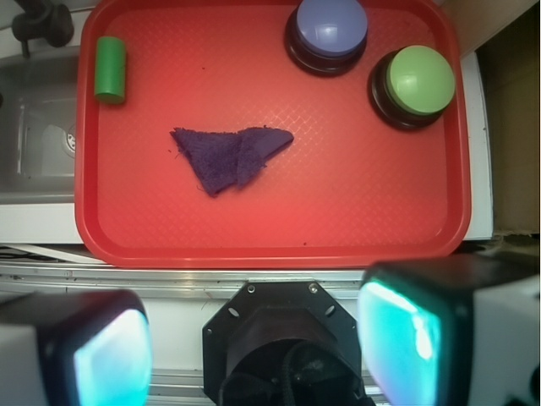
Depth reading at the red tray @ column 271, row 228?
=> 0.309 metres.
